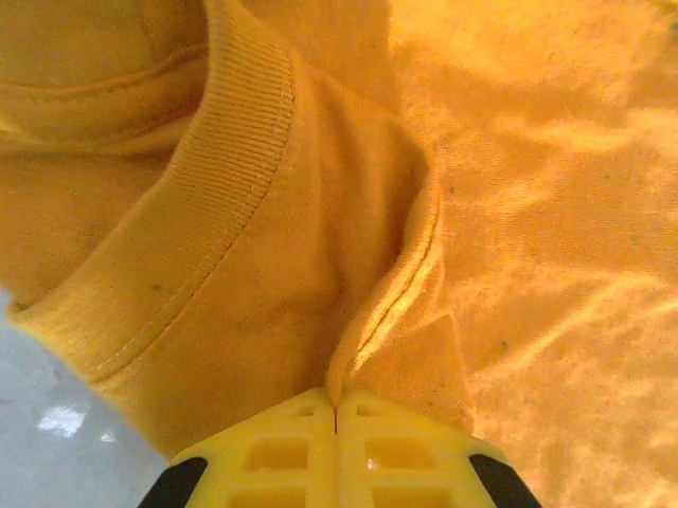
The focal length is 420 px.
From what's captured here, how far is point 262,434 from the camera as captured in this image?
0.071m

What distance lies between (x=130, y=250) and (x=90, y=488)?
61mm

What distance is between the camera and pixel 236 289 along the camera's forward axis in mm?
88

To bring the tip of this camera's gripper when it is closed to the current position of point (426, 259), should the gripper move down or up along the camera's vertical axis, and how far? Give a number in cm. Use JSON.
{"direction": "up", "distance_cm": 3.4}

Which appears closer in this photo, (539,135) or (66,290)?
(66,290)

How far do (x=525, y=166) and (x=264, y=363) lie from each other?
8.4cm

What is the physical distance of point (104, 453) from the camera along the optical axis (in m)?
0.097

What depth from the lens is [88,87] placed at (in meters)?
0.080

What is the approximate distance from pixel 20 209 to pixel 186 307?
39 mm

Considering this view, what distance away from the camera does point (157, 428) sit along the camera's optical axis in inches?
3.53

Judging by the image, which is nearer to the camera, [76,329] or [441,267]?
[76,329]

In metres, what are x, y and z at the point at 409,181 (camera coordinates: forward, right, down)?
(0.097, 0.018, -0.017)

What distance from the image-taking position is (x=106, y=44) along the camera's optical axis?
8.1cm

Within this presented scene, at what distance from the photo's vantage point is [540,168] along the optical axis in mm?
112

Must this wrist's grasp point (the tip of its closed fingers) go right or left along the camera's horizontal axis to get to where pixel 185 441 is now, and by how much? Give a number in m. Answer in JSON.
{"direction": "left", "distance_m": 0.033}

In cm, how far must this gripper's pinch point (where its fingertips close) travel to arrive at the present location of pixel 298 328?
2.1

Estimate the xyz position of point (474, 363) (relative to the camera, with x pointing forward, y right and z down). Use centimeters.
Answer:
(11.5, 3.9, 3.0)

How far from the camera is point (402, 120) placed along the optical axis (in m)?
0.099

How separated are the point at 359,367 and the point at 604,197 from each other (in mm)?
87

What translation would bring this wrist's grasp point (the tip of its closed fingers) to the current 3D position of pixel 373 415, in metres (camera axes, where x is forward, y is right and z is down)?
(-0.016, 0.007, -0.005)

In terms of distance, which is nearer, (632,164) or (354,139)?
(354,139)

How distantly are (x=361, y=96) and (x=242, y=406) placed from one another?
0.075m

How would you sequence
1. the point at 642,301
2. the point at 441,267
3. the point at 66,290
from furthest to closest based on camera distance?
1. the point at 642,301
2. the point at 441,267
3. the point at 66,290

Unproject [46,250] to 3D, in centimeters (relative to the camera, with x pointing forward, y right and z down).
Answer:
(8.4, -5.8, -0.1)

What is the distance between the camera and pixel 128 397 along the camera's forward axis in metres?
0.086

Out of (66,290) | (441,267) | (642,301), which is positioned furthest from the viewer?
(642,301)
